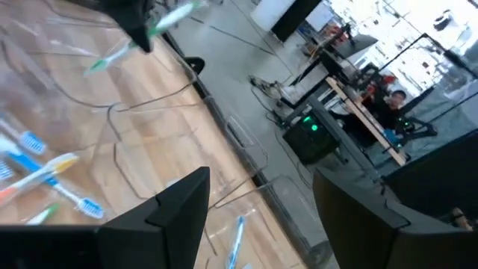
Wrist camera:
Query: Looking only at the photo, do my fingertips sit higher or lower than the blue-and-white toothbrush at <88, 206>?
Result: The fingertips are higher in the photo.
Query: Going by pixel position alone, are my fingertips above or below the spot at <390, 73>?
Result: The fingertips appear below the spot at <390, 73> in the 2D image.
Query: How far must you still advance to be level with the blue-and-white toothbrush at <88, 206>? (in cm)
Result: The blue-and-white toothbrush at <88, 206> is 15.2 cm ahead.
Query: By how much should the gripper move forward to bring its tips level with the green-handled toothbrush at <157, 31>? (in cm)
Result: About 28.1 cm, forward only.
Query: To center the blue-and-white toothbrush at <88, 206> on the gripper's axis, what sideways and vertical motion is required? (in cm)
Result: Jog 19.5 cm to the left and 13.0 cm down.
